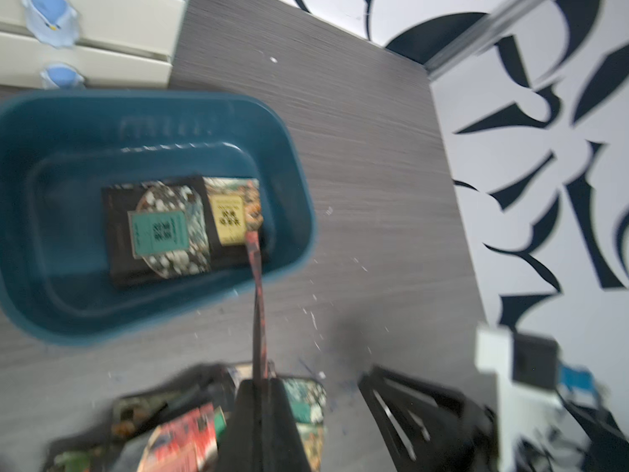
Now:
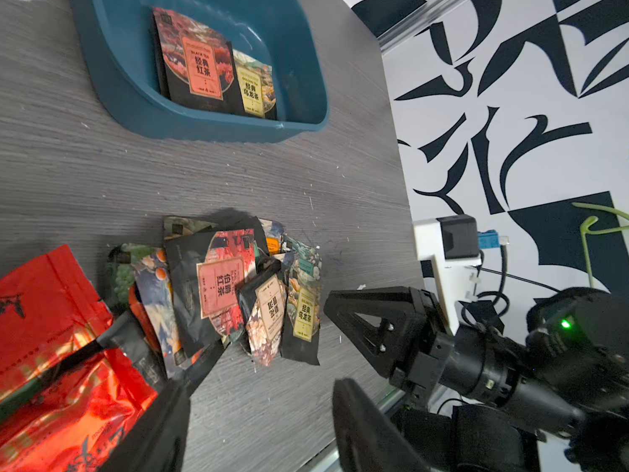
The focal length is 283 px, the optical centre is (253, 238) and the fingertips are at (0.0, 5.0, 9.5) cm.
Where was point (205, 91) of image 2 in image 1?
[164, 255]
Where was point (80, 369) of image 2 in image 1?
out of view
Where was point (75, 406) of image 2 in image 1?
out of view
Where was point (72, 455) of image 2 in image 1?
out of view
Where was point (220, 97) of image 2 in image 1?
[185, 249]
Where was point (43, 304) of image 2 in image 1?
out of view
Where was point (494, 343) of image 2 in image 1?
out of view
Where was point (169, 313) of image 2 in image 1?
out of view
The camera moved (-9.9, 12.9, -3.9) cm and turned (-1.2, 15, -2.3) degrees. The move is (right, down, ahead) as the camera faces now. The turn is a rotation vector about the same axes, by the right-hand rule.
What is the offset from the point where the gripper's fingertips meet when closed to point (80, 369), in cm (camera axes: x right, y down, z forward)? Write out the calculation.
Same point in image 1: out of view, so can't triangulate
Depth ≈ 15.8 cm
Right of the camera ≈ -9.7 cm
Down from the camera ≈ 6.9 cm
Offset = (right, down, depth) − fingertips = (-9.7, 6.9, 15.8) − (0.0, 5.0, 9.5) = (-9.7, 1.9, 6.3) cm
Between the fingers? no
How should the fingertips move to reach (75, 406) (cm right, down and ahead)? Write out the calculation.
Same point in image 1: out of view, so can't triangulate
Depth ≈ 15.0 cm
Right of the camera ≈ -9.5 cm
Down from the camera ≈ 8.4 cm
Offset = (right, down, depth) − fingertips = (-9.5, 8.4, 15.0) − (0.0, 5.0, 9.5) = (-9.5, 3.4, 5.5) cm
Between the fingers? no
